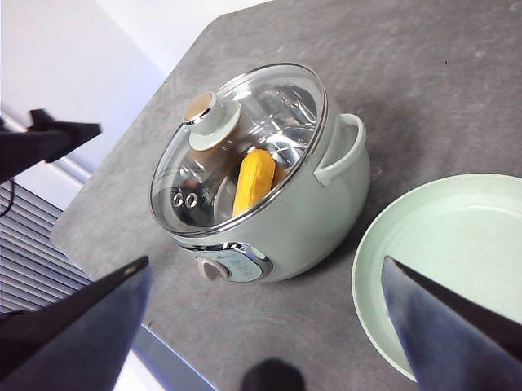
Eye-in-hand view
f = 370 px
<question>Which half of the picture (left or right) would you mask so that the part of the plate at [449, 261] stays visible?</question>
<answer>left</answer>
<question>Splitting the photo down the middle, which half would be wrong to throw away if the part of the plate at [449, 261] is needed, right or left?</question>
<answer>right</answer>
